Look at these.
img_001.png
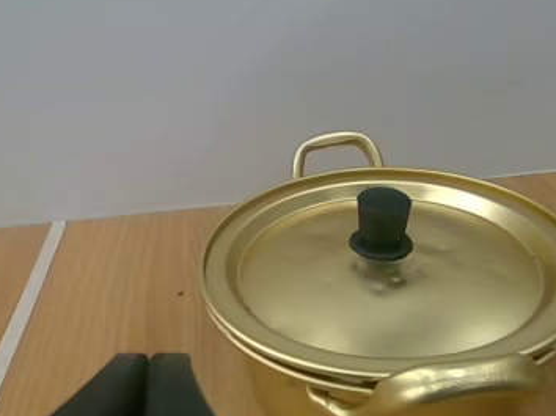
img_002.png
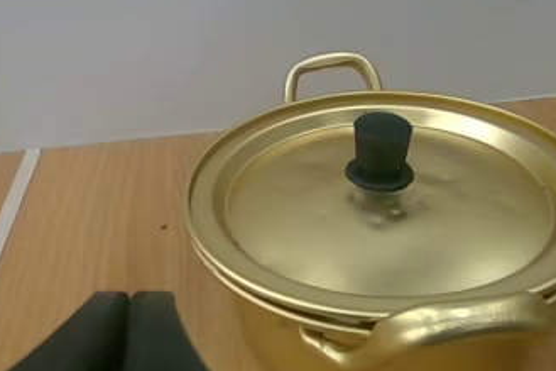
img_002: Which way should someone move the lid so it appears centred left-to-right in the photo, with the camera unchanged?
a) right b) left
b
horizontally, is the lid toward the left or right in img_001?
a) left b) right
b
